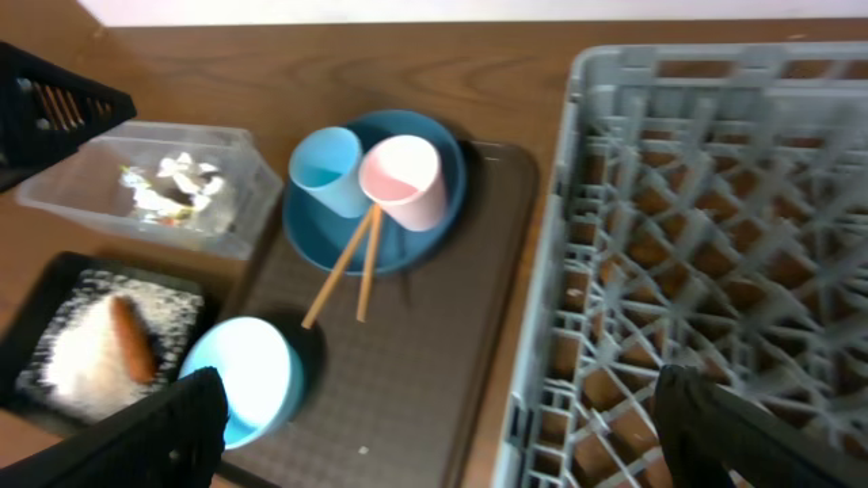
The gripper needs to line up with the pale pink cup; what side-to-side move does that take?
Left: 0.030 metres.
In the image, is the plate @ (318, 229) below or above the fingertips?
Above.
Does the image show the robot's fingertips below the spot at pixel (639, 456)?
Nope.
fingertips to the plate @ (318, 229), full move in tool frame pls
Left: 0.131 metres; down: 0.126 metres; forward: 0.392 metres.
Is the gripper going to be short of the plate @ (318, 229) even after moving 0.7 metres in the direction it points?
Nope.
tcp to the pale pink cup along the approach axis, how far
0.358 metres.
